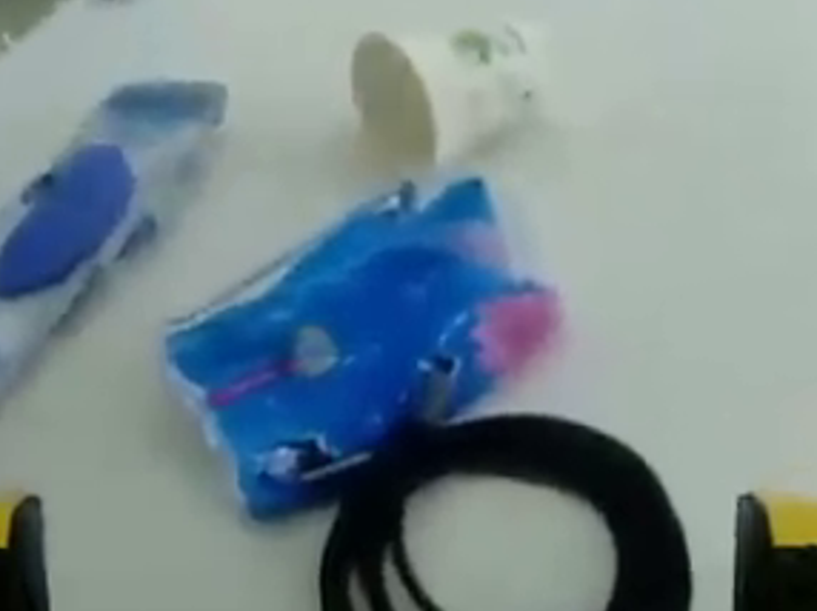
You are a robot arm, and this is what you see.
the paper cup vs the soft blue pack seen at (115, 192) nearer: the paper cup
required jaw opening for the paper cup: 2.1 inches
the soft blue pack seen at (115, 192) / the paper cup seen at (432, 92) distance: 7.1 inches
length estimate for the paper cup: 3.3 inches
